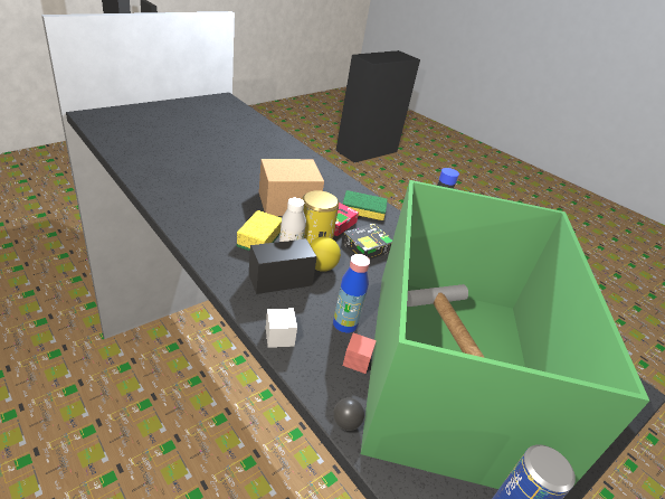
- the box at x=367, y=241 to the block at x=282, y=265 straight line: 9.0 inches
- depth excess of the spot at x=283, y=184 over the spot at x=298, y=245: 5.8 inches
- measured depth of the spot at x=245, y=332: 31.0 inches
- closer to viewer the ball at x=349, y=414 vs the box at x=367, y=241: the ball
